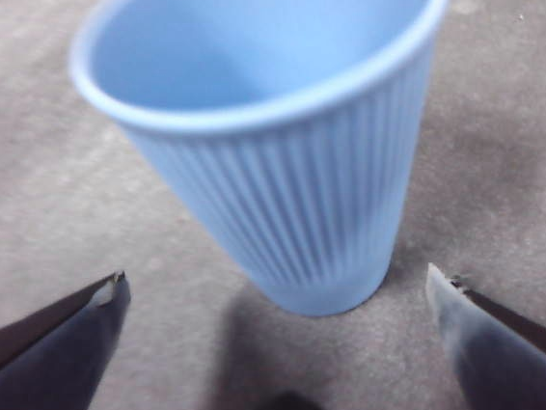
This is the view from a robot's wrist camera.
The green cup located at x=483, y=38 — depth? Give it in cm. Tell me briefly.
I don't see a green cup.
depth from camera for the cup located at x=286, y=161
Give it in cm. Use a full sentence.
The distance between the camera and the cup located at x=286, y=161 comes out to 8.1cm.
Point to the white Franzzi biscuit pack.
I don't see any white Franzzi biscuit pack in this image.
